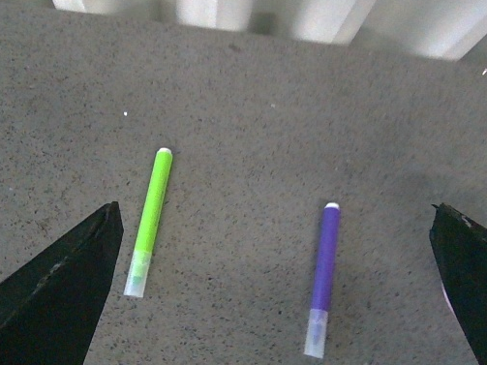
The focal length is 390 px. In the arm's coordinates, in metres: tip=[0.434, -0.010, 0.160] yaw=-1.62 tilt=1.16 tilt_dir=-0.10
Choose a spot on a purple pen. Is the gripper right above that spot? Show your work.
Purple pen: pixel (323, 273)
Going straight down, the gripper lands at: (201, 352)
Offset right in the image ≈ 0.104 m
Offset up in the image ≈ 0.064 m
Image right, in the arm's axes = (cos(yaw), sin(yaw)) = (cos(-1.62), sin(-1.62)) = (-0.049, -0.999)
Image up, in the arm's axes = (-sin(yaw), cos(yaw)) = (0.999, -0.049)
Move = offset right × image right + offset up × image up = 0.104 × (-0.049, -0.999) + 0.064 × (0.999, -0.049) = (0.059, -0.107) m
New position = tip + move = (0.434, -0.010) + (0.059, -0.107) = (0.493, -0.117) m
Length of the move = √(0.059² + (-0.107)²) = 0.122 m
Lined up (within 0.02 m)? 0.122 ≥ 0.02, so no
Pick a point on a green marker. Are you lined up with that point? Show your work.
Green marker: pixel (147, 229)
Going straight down, the gripper lands at: (201, 352)
Offset right in the image ≈ -0.053 m
Offset up in the image ≈ 0.089 m
Image right, in the arm's axes = (cos(yaw), sin(yaw)) = (cos(-1.62), sin(-1.62)) = (-0.049, -0.999)
Image up, in the arm's axes = (-sin(yaw), cos(yaw)) = (0.999, -0.049)
Move = offset right × image right + offset up × image up = -0.053 × (-0.049, -0.999) + 0.089 × (0.999, -0.049) = (0.092, 0.049) m
New position = tip + move = (0.434, -0.010) + (0.092, 0.049) = (0.526, 0.039) m
Length of the move = √(0.092² + 0.049²) = 0.104 m
Lined up (within 0.02 m)? 0.104 ≥ 0.02, so no
